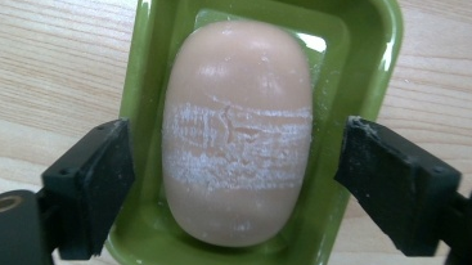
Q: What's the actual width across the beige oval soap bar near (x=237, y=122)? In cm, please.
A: 4.4 cm, roughly.
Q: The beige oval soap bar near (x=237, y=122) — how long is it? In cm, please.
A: I make the beige oval soap bar near (x=237, y=122) about 7.0 cm.
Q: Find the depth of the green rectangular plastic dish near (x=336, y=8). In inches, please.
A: About 4.2 in.
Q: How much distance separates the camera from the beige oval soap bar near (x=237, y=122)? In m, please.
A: 0.079 m.
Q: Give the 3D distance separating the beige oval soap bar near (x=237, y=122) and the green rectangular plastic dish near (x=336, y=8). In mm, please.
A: Somewhere around 66 mm.
